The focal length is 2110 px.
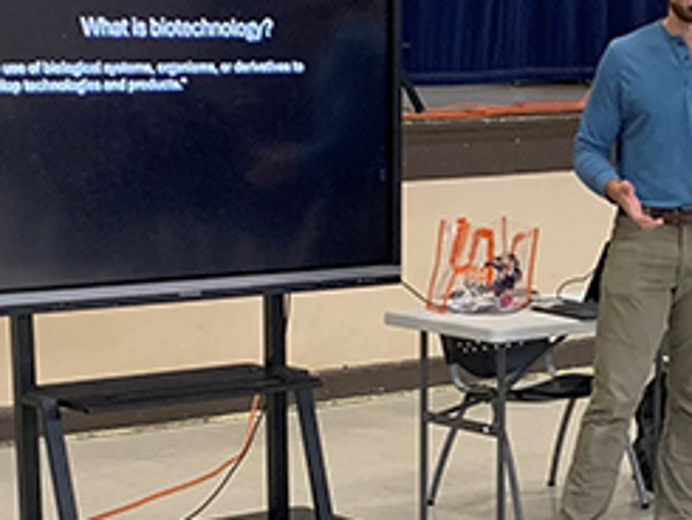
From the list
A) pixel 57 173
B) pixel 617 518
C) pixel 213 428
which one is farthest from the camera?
pixel 213 428

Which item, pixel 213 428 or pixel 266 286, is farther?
pixel 213 428

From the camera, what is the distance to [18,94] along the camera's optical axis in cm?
451

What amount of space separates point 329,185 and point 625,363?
2.64 feet

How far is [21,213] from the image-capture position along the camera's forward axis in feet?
14.9

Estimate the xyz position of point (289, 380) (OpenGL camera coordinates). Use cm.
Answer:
(-13, -28, -492)

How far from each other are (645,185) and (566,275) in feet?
10.7

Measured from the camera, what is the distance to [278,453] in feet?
17.0

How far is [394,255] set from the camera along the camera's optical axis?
509 cm

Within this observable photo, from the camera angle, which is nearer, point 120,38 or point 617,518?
point 120,38

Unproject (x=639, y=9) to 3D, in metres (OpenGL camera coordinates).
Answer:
(1.21, 1.03, -8.70)

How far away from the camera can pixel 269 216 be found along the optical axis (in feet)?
16.0

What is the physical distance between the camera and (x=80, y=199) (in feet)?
15.2

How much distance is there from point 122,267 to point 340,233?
1.85ft

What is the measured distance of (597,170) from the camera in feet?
15.8

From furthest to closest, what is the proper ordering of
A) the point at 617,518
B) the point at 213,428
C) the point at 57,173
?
the point at 213,428, the point at 617,518, the point at 57,173

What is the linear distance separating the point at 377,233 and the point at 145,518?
1.17 m

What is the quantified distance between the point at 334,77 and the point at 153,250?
1.93 feet

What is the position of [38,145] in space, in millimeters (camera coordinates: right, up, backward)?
(-650, 241, -4553)

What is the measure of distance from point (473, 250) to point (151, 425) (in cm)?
120

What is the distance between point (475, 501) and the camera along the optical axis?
231 inches

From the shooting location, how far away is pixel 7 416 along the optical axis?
6.74 meters
